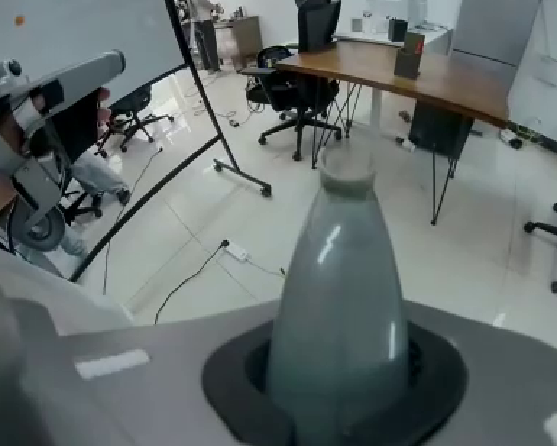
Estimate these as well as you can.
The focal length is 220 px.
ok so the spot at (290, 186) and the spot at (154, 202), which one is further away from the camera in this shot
the spot at (154, 202)
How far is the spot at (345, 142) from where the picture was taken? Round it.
around 1.6 meters
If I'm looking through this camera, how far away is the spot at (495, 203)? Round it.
around 0.9 meters
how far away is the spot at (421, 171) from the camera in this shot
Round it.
around 1.2 meters
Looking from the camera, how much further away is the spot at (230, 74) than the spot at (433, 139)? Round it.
around 1.8 meters
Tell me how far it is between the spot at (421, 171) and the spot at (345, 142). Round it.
around 0.6 meters
